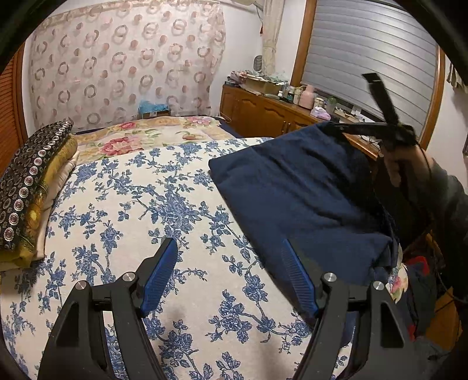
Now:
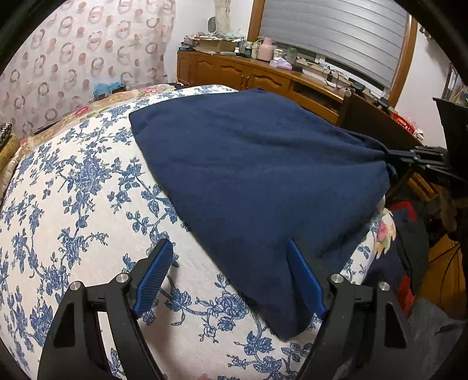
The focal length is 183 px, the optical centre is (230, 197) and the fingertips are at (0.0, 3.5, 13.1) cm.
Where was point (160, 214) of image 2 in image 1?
[251, 260]
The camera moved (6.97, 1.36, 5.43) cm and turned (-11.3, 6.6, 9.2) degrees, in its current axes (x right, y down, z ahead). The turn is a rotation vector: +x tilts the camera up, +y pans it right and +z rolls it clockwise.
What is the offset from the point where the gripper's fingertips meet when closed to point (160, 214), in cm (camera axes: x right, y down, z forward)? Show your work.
In image 1: (251, 260)
Lens distortion: too large to triangulate
Depth by eye ≈ 15.1 cm
Right of the camera ≈ -6.1 cm
Down from the camera ≈ 1.5 cm
From the fingertips = (right, down, depth) - fingertips = (-6.1, 1.5, 15.1) - (0.0, 3.5, 13.1) = (-6.1, -2.0, 2.0) cm
If I closed now, would that point be between the fingertips? no
